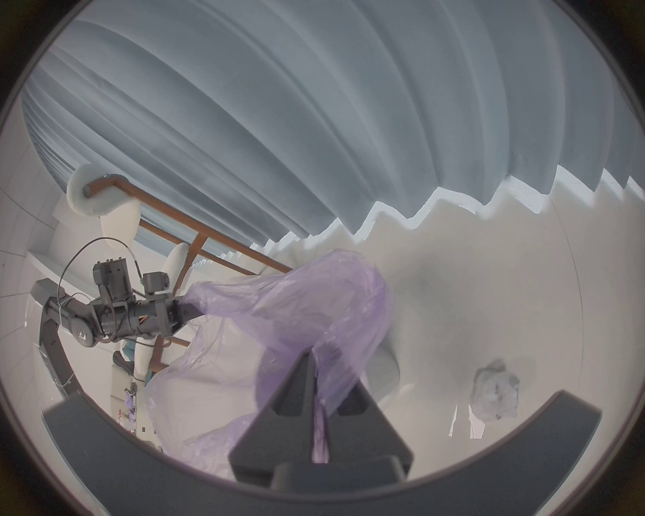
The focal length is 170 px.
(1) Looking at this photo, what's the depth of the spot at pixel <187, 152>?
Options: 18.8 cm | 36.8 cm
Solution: 36.8 cm
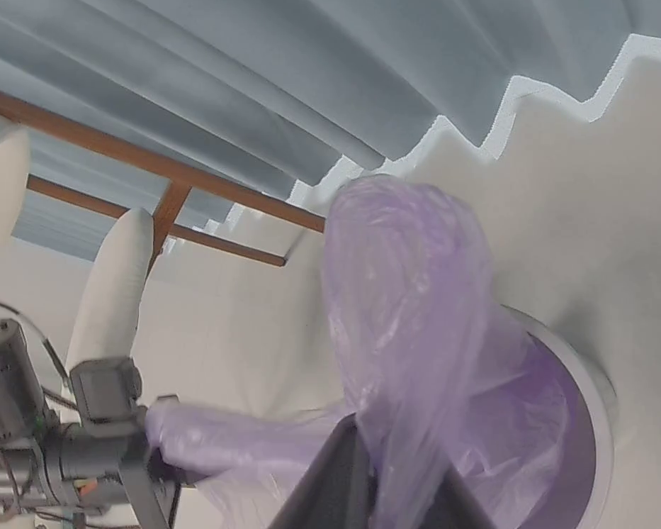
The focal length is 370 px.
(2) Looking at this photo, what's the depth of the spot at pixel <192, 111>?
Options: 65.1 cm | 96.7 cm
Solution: 65.1 cm
